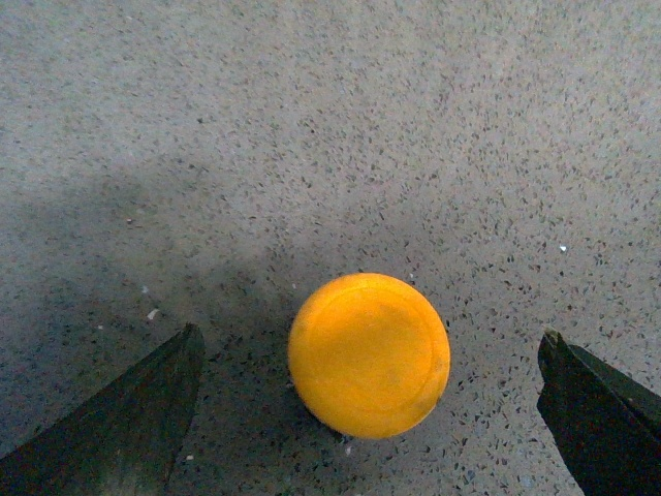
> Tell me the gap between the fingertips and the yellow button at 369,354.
I estimate 0.5 in.
